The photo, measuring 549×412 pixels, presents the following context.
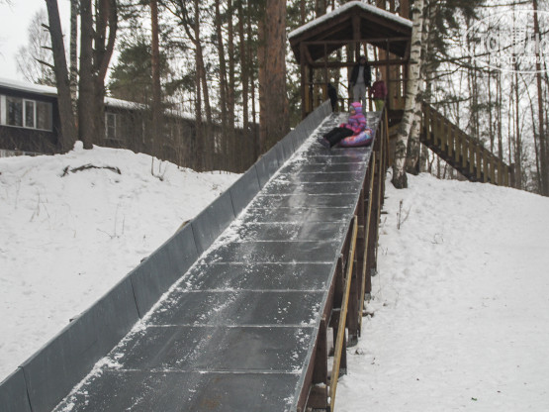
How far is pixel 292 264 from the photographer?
21.3 feet

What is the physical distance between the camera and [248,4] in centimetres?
2121

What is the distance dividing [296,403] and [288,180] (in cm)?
651

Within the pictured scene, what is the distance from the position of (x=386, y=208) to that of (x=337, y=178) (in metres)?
4.64

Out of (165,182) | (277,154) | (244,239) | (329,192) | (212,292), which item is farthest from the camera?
(165,182)

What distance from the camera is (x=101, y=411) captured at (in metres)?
4.14

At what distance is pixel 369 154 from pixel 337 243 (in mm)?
4759

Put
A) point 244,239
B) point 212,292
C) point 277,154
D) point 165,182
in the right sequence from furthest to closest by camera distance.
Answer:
point 165,182 > point 277,154 > point 244,239 > point 212,292

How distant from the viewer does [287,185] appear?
9923 mm

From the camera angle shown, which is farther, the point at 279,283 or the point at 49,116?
the point at 49,116

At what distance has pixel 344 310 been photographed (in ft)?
19.8

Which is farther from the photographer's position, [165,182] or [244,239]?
[165,182]

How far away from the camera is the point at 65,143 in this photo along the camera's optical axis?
13.6 m

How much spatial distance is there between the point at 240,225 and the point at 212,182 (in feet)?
23.1

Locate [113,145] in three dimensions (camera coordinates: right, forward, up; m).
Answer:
(-7.87, 29.36, 2.97)

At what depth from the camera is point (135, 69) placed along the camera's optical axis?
84.9ft

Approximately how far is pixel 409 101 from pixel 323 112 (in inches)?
86.1

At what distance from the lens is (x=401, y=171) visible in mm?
15832

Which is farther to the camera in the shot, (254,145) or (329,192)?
(254,145)

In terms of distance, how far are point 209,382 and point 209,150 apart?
76.6ft

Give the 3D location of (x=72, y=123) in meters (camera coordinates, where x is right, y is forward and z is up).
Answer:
(-4.65, 13.85, 1.90)

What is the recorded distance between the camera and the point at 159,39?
2458cm

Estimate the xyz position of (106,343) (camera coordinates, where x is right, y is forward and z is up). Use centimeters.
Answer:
(-140, 500, -114)
